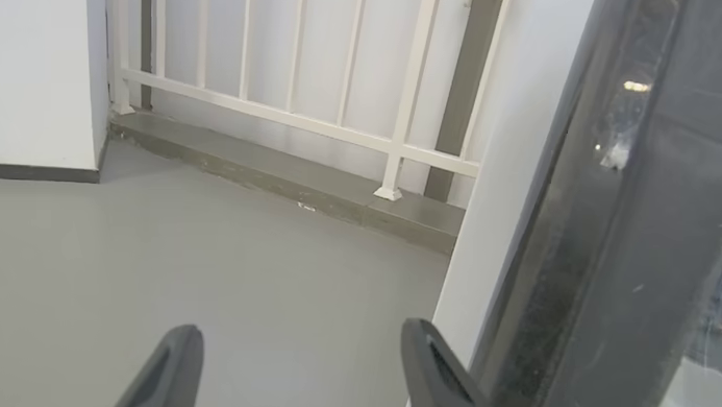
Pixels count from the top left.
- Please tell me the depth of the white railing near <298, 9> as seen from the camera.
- 4.3ft
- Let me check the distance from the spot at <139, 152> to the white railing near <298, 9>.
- 2.5ft
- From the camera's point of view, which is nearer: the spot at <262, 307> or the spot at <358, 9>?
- the spot at <262, 307>
